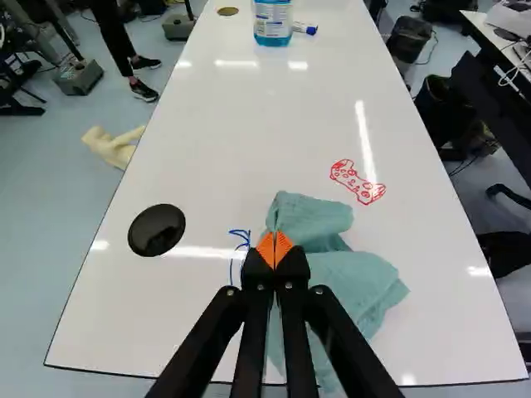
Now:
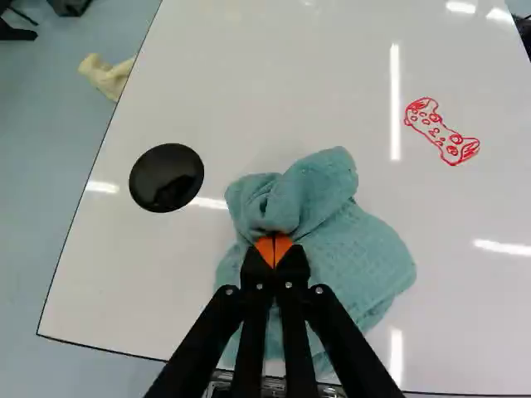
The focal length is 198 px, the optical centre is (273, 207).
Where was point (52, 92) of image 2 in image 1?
[55, 159]
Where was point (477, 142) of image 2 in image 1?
[383, 186]
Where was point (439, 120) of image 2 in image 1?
[354, 174]
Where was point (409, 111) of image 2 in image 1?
[333, 169]
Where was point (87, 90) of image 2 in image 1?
[88, 157]
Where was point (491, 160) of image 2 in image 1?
[395, 198]
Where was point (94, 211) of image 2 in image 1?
[99, 259]
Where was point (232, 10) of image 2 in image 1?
[208, 108]
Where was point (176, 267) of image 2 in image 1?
[161, 298]
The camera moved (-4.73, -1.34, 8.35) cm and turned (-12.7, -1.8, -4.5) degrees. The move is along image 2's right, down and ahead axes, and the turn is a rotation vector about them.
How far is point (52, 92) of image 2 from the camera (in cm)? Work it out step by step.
Same point in image 1: (55, 159)
Lens distortion: too large to triangulate
Depth ~ 120.9 cm
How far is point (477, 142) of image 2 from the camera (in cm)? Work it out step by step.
Same point in image 1: (383, 186)
Lens distortion: too large to triangulate
Depth ~ 24.2 cm
